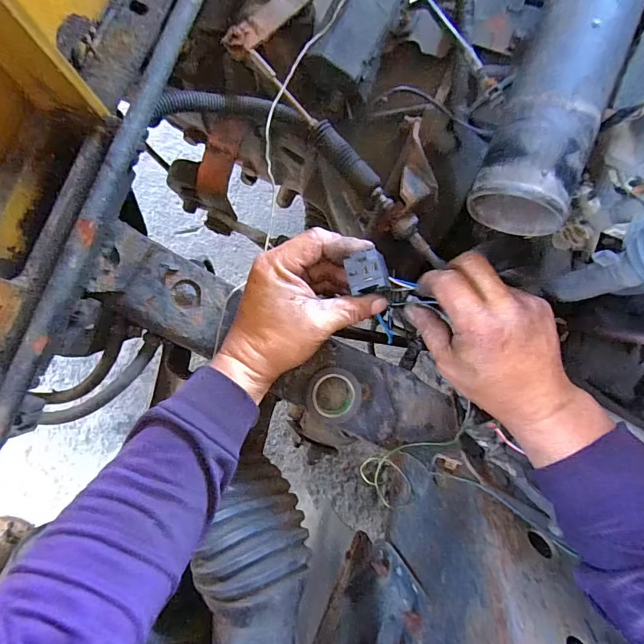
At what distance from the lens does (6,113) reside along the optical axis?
0.264 metres

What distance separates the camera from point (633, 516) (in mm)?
262

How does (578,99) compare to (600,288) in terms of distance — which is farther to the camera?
(600,288)

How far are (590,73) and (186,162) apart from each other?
0.443 m

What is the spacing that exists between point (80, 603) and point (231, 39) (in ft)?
1.569

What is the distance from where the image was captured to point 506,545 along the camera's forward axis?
1.058 feet

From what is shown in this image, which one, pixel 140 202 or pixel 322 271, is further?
pixel 140 202

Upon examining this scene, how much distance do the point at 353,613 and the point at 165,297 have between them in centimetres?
41.4

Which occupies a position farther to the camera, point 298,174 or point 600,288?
point 298,174

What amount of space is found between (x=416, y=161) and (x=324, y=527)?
506 millimetres

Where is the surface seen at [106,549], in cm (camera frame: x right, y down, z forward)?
(-13.3, 14.0, 25.2)

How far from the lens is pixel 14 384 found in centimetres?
26.5

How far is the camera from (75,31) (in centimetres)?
29.6

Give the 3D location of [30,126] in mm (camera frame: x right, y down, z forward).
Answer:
(-197, -132, 284)

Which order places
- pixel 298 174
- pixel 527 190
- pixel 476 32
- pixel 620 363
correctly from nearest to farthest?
pixel 527 190, pixel 476 32, pixel 620 363, pixel 298 174

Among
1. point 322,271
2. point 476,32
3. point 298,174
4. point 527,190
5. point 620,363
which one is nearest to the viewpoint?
point 527,190

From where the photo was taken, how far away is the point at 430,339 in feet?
1.108

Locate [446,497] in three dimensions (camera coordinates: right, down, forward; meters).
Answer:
(0.122, 0.173, 0.402)

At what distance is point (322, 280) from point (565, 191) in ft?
0.613

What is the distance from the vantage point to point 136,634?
0.824 feet

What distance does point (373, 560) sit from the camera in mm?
467

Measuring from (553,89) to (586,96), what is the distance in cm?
2.0

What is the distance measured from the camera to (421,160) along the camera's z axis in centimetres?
42.1
